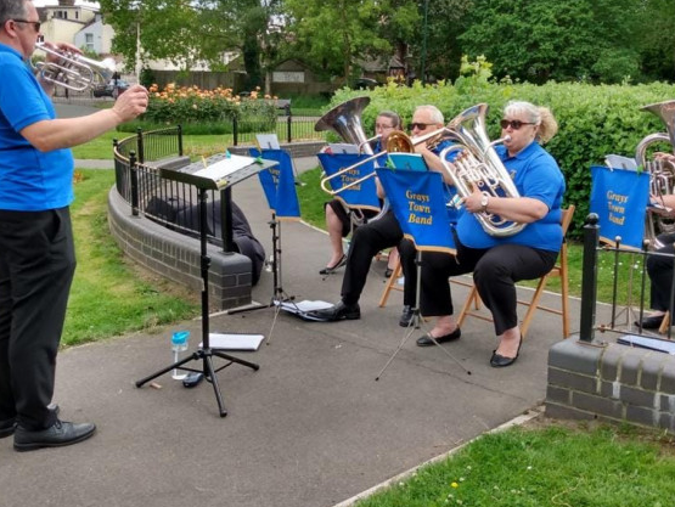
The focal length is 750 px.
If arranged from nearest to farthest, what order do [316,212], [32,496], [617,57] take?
[32,496]
[316,212]
[617,57]

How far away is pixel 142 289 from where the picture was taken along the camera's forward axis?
22.0 ft

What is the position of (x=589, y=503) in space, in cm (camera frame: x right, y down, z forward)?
(106, 105, 316)

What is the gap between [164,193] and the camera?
774 cm

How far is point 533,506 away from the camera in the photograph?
3.14 m

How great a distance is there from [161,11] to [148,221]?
30.5 meters

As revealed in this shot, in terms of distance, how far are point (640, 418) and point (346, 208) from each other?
4095 millimetres

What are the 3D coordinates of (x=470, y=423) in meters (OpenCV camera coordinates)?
(0.73, 0.93, 4.10)

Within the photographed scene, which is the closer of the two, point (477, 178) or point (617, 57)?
point (477, 178)

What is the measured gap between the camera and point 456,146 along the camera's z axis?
5.19 metres

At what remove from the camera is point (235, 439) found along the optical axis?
3938 millimetres

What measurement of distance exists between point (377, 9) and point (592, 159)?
28.9m

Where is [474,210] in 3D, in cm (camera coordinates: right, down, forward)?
(87, -27, 468)

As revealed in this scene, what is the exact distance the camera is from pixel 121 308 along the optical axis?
6.17 m

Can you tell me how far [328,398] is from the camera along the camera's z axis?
4459mm

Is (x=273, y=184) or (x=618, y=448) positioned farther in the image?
(x=273, y=184)

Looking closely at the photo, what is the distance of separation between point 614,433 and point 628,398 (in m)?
0.19

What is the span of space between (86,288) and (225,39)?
35.5 meters

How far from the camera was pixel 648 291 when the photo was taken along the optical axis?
6.71m

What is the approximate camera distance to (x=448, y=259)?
5209 millimetres

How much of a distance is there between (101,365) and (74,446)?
1181 mm

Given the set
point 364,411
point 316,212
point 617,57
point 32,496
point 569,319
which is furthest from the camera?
point 617,57

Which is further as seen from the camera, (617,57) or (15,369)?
(617,57)
